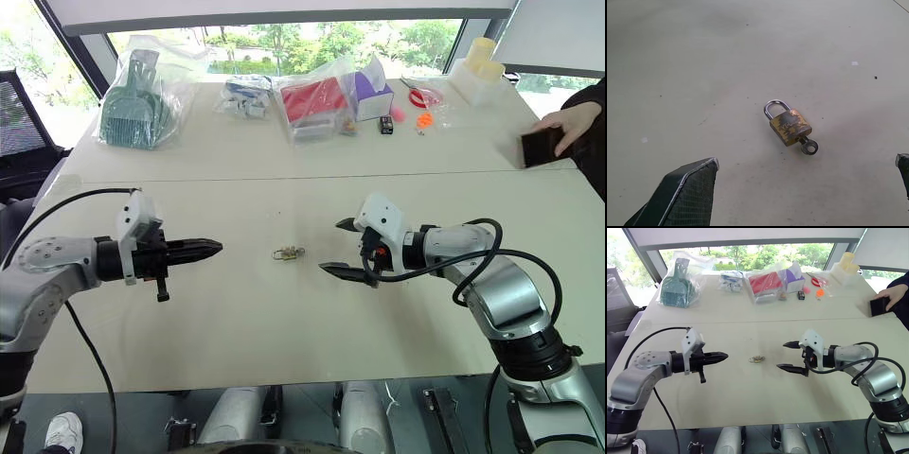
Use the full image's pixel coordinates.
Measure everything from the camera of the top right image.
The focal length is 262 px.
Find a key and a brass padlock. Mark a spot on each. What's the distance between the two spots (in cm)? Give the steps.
Key: pixel (807, 145), depth ≈ 19.3 cm
Brass padlock: pixel (788, 125), depth ≈ 19.2 cm
Offset in the image plane ≈ 2.0 cm
Depth offset = 19.3 − 19.2 = 0.1 cm
Total distance = √(offset in the image plane² + depth offset²) = √(2.0² + 0.1²) = 2.0 cm
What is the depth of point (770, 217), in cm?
16.8
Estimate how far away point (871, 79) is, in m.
0.232
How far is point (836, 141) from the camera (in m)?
0.197
